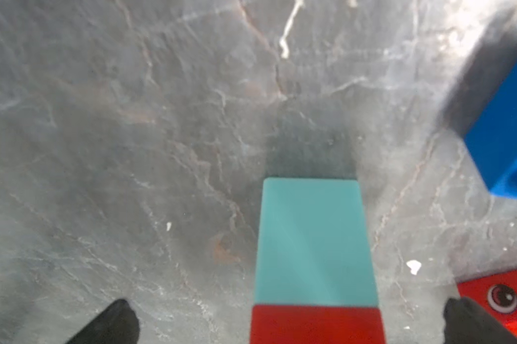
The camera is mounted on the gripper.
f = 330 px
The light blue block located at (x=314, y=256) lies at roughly 9 cm from the camera.
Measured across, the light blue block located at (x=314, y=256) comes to 3 cm.
